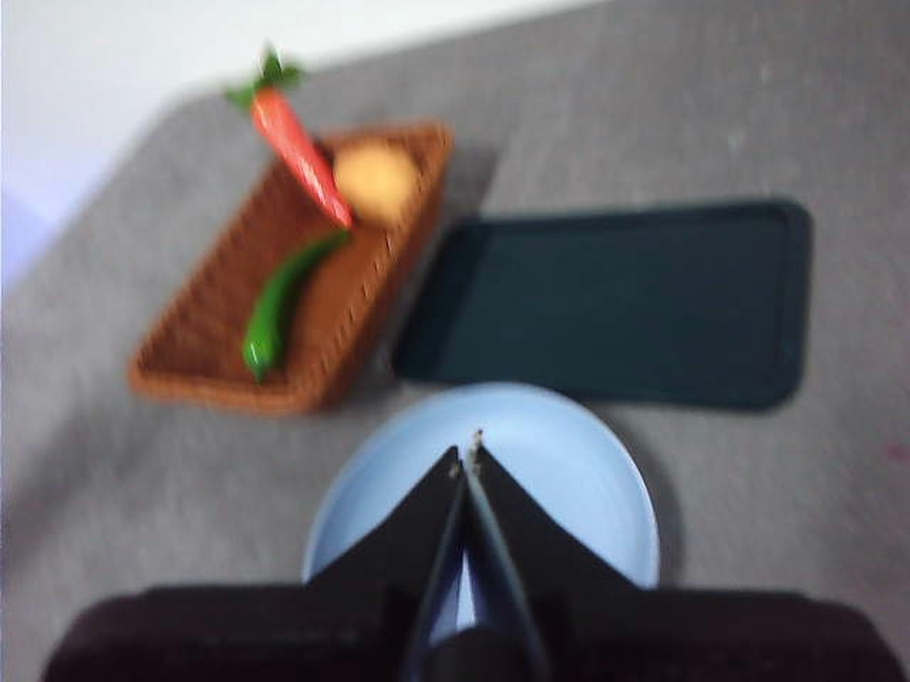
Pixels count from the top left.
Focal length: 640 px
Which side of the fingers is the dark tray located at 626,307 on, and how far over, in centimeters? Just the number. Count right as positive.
10.4
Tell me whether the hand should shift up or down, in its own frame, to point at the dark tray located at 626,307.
down
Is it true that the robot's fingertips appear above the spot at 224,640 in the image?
yes
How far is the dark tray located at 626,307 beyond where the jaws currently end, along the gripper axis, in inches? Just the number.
11.5
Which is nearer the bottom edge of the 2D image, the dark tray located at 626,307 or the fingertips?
the fingertips
